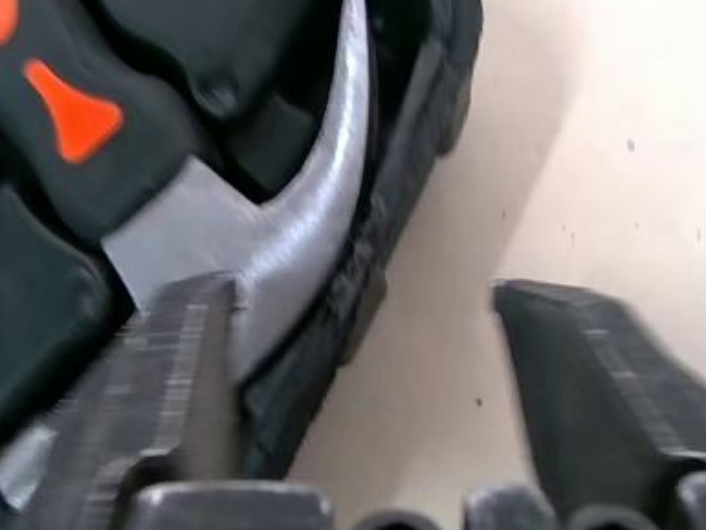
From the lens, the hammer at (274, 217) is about 11.5cm away.
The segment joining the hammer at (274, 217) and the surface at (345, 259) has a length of 1.3cm.
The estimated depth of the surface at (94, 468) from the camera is 6.0cm.
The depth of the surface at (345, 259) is 11.2cm.
